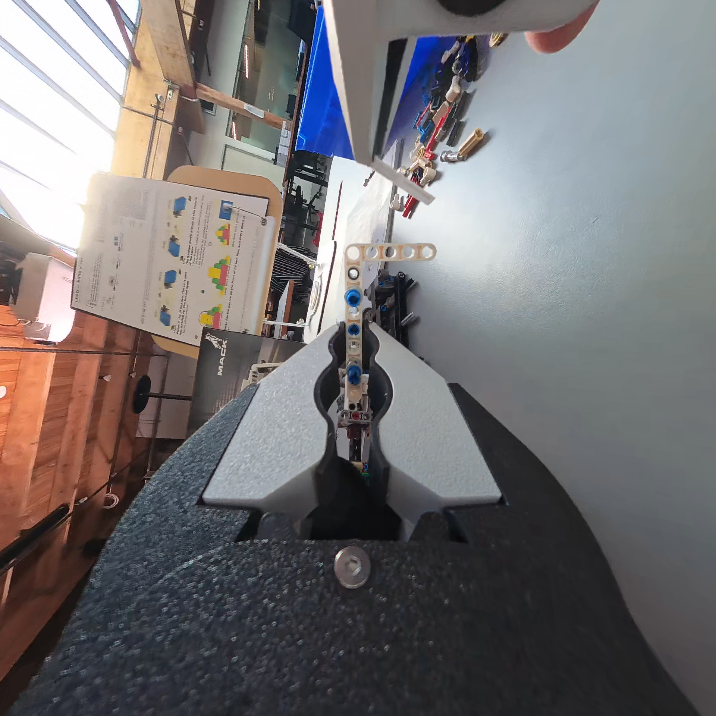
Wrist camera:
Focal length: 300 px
the white L-shaped beam at (353,310) depth (from camera): 130 mm.
the surface at (480,80) range from camera: 204 mm.
depth at the blue bin at (321,97): 342 mm.
direct distance the thin white strip at (405,182)–the white L-shaped beam at (353,310): 54 mm.
Euclidean the surface at (480,80)–the blue bin at (321,97): 214 mm.
